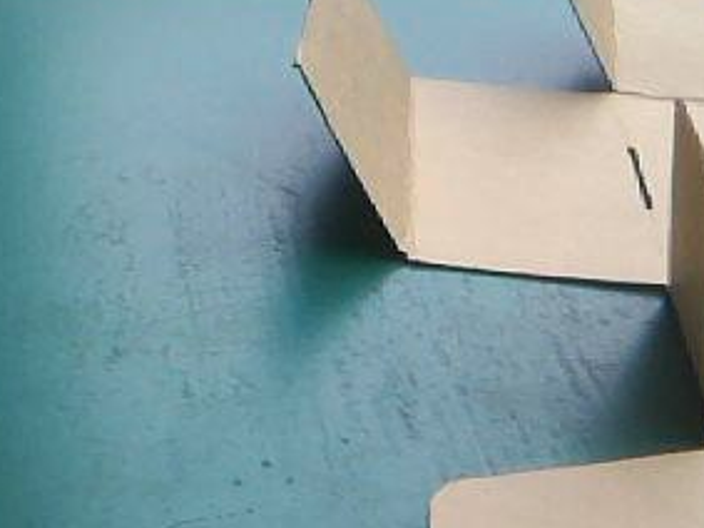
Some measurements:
### Does the spot at pixel (x=548, y=193) sit beyond the 10 inches mark from the camera?
1. No
2. Yes
2

### Distance from camera: which is greater, the spot at pixel (x=172, y=486) or the spot at pixel (x=247, y=140)?
1. the spot at pixel (x=247, y=140)
2. the spot at pixel (x=172, y=486)
1

### Estimate the camera's range to the spot at pixel (x=680, y=494).
1. 8.3 inches
2. 16.3 inches
2

